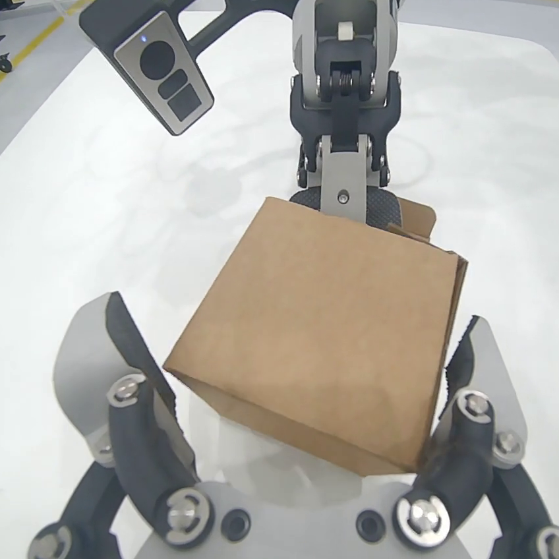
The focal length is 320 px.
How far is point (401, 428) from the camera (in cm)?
9.2
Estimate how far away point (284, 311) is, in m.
0.11
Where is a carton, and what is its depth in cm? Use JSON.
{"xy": [321, 340], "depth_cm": 10.2}
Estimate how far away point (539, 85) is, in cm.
34.8
